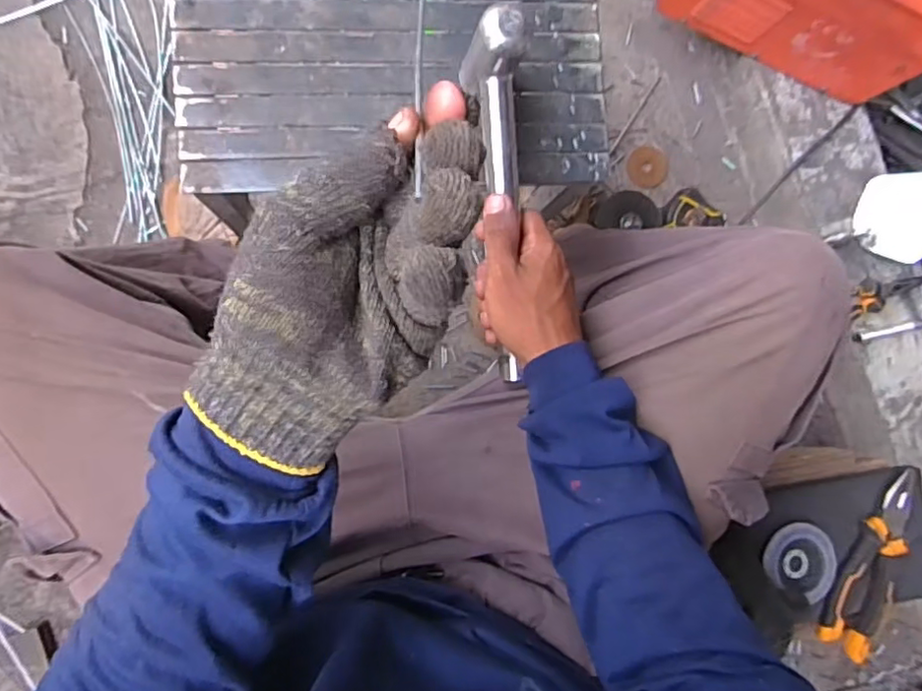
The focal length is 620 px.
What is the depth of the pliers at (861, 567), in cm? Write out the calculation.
Opposite edges: (913, 468), (842, 648)
True size across the line of sight ≈ 19.5 cm
Apparent size = √((913 − 842)² + (648 − 468)²) = 193 px
Depth = focal length × true size ÷ apparent size = 620 × 19.5 ÷ 193 = 62.6 cm
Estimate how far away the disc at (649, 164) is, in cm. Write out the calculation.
Opposite edges: (646, 145), (646, 189)
True size across the line of sight ≈ 6.8 cm
Apparent size = 189 − 145 = 44 px
Depth = focal length × true size ÷ apparent size = 620 × 6.8 ÷ 44 = 95.8 cm
